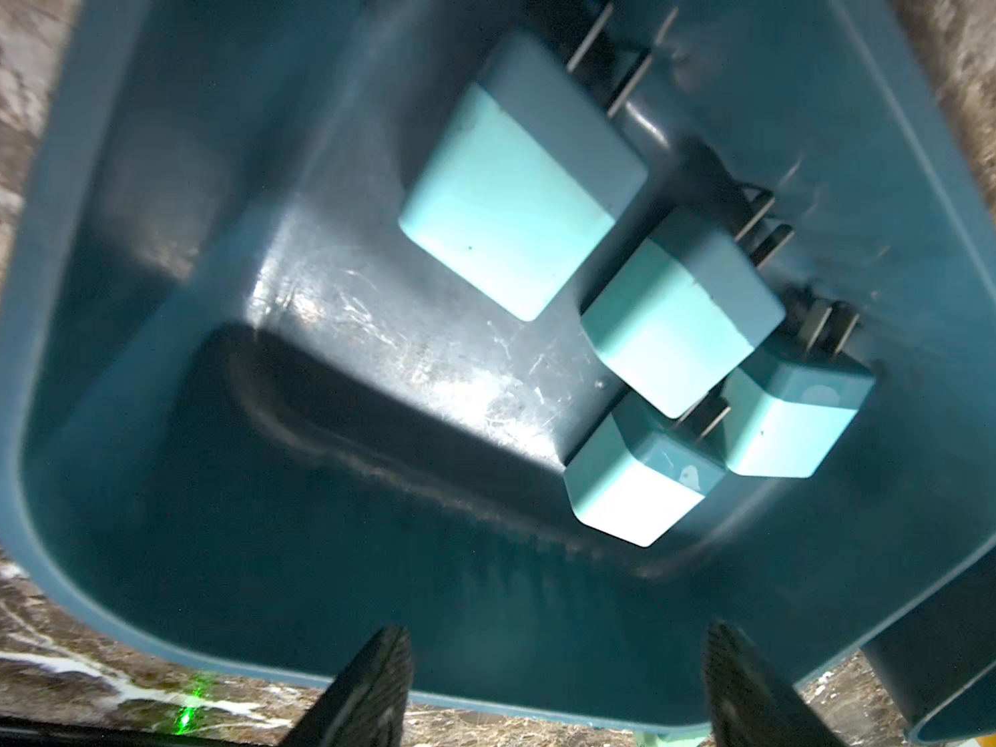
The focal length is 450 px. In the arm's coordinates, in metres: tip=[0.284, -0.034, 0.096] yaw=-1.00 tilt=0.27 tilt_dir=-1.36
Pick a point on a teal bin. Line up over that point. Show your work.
Teal bin: at (127, 209)
Spot straight below the gripper: (498, 422)
Error right in the image ≈ -0.054 m
Error up in the image ≈ 0.081 m
Image right, in the arm's axes = (cos(yaw), sin(yaw)) = (cos(-1.00), sin(-1.00)) = (0.540, -0.841)
Image up, in the arm's axes = (-sin(yaw), cos(yaw)) = (0.841, 0.540)
Move = error right · image right + error up · image up = -0.054 · (0.540, -0.841) + 0.081 · (0.841, 0.540) = (0.039, 0.089) m
Target = tip + move = (0.284, -0.034) + (0.039, 0.089) = (0.323, 0.055) m
Length of the move = √(0.039² + 0.089²) = 0.097 m
Lined up to begin with (within 0.02 m)? 0.097 ≥ 0.02, so no
